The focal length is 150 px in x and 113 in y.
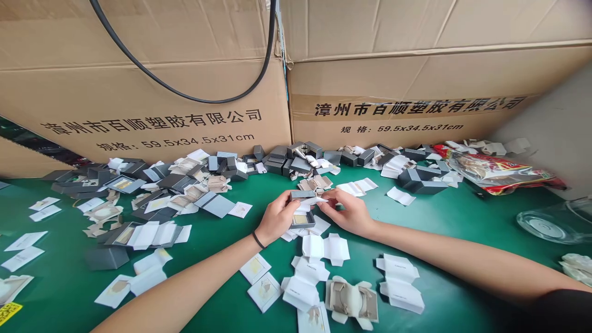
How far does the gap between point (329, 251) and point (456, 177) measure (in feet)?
1.36

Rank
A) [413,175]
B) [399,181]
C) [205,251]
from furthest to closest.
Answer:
[399,181]
[413,175]
[205,251]

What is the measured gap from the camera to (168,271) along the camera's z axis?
0.25 metres

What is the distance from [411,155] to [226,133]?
530 mm

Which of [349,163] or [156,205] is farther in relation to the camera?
[349,163]

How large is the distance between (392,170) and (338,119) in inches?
9.41

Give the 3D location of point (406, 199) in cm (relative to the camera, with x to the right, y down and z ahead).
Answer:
(25.9, 9.8, 34.5)

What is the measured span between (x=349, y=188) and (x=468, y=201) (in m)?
0.27

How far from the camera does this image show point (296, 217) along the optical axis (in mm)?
300

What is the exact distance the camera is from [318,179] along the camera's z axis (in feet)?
1.28

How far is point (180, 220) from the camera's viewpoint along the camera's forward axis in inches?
12.89

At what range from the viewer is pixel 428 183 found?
33.1cm

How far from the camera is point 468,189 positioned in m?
0.36

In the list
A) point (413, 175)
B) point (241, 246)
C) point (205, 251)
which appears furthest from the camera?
point (413, 175)

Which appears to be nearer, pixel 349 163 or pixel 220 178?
pixel 220 178

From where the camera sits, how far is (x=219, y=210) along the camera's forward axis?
1.033 ft

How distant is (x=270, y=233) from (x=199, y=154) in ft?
1.07

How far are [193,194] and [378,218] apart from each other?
41.9cm

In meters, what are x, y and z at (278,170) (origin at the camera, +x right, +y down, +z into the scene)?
(-0.047, 0.012, 0.417)

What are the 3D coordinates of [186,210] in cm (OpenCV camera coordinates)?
(-24.8, 13.0, 33.4)

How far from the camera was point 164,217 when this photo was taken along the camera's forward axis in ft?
1.05

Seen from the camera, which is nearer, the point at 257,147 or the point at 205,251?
the point at 205,251

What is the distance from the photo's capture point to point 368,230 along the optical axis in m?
0.25
